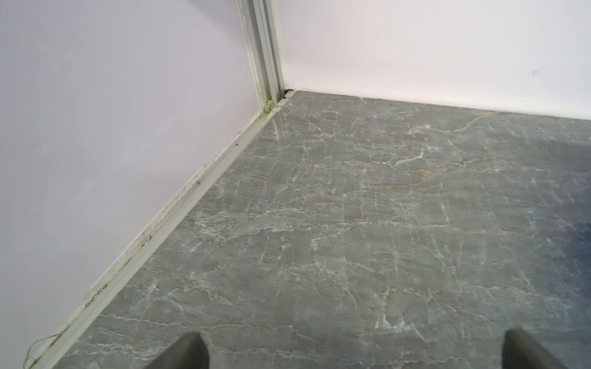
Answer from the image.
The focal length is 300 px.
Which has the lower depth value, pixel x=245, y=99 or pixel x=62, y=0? Pixel x=62, y=0
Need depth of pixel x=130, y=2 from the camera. 31.5 centimeters
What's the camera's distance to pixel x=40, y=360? 29.0 centimeters
